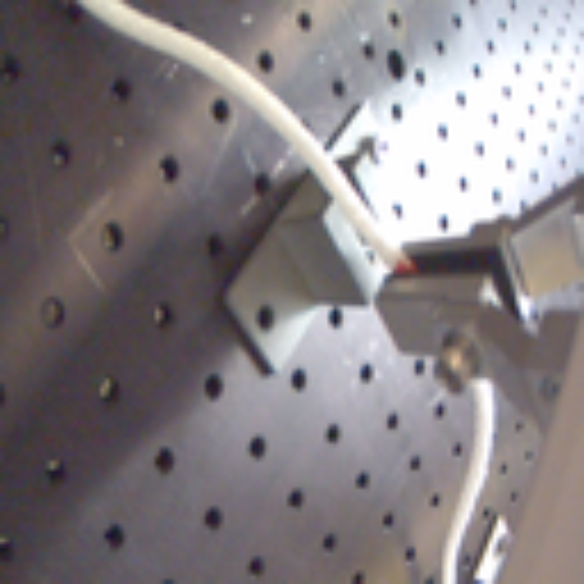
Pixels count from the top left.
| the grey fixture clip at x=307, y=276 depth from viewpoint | 17.1cm |
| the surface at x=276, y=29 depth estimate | 17.0cm |
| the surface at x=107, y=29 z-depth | 13.3cm |
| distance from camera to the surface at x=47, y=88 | 12.3cm |
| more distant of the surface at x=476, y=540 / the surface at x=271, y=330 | the surface at x=476, y=540 |
